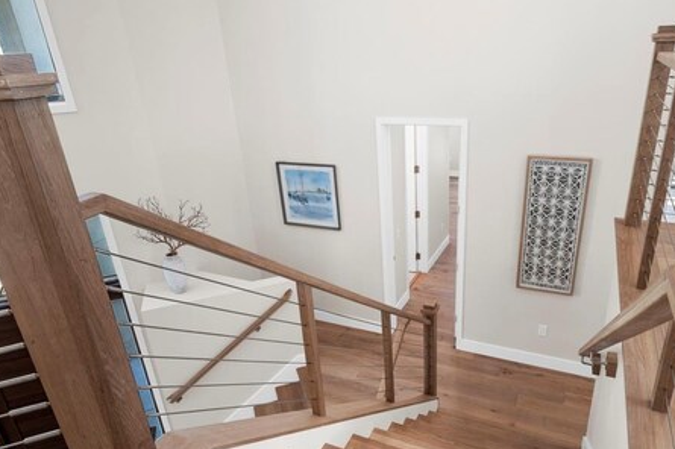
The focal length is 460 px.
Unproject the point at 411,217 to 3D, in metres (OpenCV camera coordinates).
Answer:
(0.92, -0.08, 5.62)

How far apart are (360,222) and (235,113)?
1.65 metres

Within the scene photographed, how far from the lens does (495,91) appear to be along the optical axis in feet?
11.6

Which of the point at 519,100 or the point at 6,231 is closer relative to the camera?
the point at 6,231

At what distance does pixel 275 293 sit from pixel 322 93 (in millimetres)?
1860

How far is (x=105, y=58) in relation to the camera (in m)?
3.56

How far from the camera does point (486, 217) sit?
3.90 metres

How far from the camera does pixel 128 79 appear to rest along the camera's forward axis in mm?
3715

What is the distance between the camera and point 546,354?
4.01m

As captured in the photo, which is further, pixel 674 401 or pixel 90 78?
pixel 90 78

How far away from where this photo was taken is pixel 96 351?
3.65ft

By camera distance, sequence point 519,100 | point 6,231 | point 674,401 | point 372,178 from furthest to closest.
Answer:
point 372,178
point 519,100
point 674,401
point 6,231

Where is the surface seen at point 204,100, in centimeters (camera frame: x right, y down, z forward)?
(-120, -112, 444)

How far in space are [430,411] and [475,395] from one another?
2.05 feet

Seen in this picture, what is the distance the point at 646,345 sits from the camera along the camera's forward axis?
5.00 ft

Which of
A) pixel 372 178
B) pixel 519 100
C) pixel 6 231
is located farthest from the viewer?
pixel 372 178

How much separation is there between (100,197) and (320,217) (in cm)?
365

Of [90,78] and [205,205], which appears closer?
[90,78]

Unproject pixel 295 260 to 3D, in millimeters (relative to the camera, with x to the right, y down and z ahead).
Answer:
(-446, 394, 5109)

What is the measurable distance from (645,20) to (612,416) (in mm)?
2538

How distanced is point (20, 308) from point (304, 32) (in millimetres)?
3638

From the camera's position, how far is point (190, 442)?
1613 mm

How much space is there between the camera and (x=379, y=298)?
15.6ft
